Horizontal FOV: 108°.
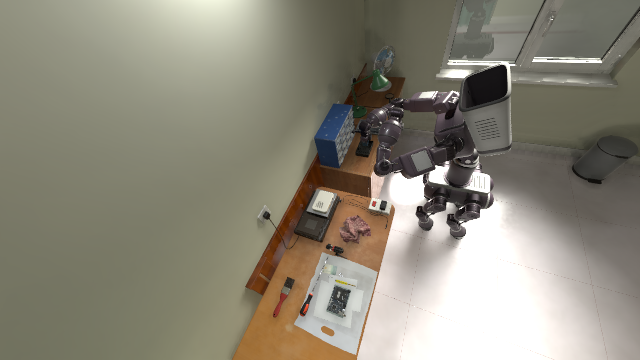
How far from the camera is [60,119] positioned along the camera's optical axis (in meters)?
0.509

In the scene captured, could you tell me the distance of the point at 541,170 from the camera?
238.2 centimetres

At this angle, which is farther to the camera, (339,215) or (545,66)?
(545,66)

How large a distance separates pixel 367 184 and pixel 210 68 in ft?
4.337

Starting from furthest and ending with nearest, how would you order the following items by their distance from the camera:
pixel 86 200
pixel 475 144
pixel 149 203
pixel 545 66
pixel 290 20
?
pixel 545 66 → pixel 475 144 → pixel 290 20 → pixel 149 203 → pixel 86 200

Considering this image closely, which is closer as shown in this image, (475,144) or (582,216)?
(475,144)

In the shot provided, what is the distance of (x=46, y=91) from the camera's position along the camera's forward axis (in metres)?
0.482

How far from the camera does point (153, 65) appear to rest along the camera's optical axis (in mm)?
652

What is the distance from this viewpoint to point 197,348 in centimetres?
104.9

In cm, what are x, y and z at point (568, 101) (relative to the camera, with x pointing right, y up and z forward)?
(219.4, 69.3, 206.2)

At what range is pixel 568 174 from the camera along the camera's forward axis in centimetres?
230.5

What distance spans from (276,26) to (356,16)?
4.028 ft

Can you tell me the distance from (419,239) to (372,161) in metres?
0.948

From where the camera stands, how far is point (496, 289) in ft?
6.044

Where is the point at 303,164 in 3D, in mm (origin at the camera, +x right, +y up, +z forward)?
(-116, 109, 1640)

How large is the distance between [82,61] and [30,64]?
8.4cm

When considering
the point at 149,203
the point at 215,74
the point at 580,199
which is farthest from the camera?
the point at 580,199

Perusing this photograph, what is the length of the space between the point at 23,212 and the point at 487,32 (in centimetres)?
462.1

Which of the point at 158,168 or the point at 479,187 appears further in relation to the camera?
the point at 479,187

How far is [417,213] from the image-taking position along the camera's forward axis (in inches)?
79.41

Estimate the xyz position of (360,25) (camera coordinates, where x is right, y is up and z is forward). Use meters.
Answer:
(0.366, 1.397, 2.112)

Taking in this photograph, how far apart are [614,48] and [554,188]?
117.7cm

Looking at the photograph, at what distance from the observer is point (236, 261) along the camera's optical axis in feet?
3.857
